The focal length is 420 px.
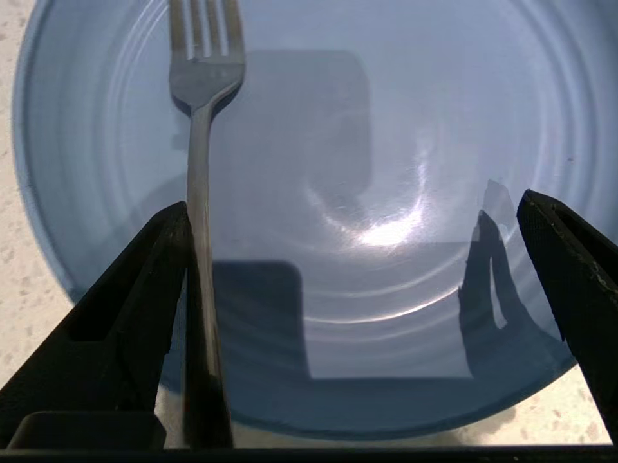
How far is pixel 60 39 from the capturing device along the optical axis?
0.409 feet

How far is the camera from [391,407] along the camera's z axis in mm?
109

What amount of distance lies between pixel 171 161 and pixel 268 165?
0.103 feet

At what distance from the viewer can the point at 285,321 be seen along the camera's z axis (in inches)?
4.91

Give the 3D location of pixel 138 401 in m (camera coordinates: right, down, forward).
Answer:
(-0.036, 0.036, 0.086)

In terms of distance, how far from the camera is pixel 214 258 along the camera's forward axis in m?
0.13

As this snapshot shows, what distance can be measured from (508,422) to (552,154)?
0.08m

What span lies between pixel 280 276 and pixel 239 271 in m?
0.01

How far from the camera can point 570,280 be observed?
98mm

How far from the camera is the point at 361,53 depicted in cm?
13.6

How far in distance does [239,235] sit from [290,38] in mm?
66

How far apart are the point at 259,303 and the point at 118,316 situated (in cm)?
4.8

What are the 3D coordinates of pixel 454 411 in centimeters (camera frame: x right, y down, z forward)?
(3.7, 4.6, 10.5)

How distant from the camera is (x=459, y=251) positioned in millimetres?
130

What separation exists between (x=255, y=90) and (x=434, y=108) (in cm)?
5.9

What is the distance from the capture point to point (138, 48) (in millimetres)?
136

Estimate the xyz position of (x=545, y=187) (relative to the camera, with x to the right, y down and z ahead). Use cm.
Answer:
(7.4, -1.4, 13.0)

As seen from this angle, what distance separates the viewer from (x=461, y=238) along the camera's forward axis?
131 millimetres
